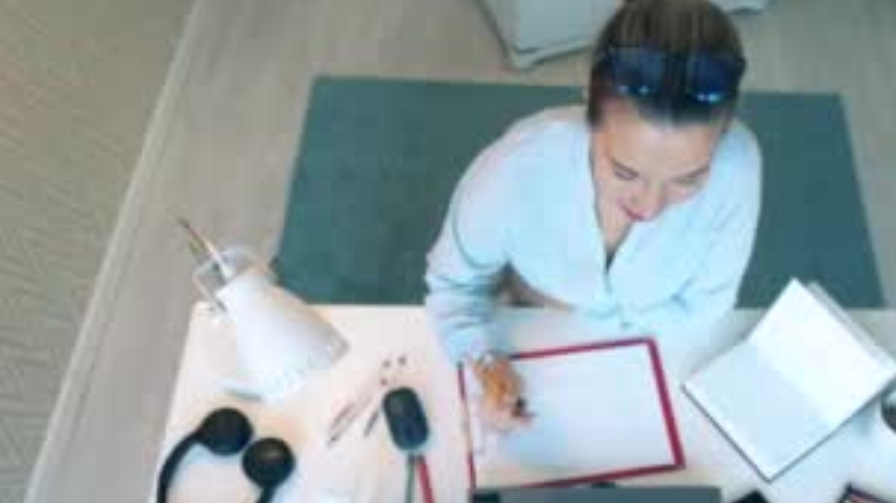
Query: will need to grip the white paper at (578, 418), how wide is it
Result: 0.2 meters
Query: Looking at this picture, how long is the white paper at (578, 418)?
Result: 0.3 meters
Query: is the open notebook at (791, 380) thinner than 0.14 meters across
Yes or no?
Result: no
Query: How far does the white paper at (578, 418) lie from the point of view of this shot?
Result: 1.5 meters
